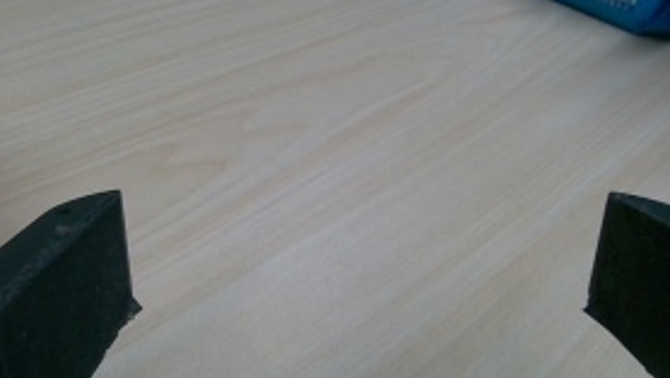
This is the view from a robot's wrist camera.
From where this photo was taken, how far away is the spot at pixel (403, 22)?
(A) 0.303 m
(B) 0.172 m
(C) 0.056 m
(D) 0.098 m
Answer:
A
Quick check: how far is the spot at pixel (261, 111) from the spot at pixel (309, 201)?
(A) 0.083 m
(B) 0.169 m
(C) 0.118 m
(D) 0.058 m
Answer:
D
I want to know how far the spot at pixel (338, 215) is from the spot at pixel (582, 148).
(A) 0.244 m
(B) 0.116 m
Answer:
B
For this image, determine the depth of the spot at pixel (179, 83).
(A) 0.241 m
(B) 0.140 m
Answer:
A
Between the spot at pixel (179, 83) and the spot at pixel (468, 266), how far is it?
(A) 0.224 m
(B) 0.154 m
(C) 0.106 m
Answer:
B
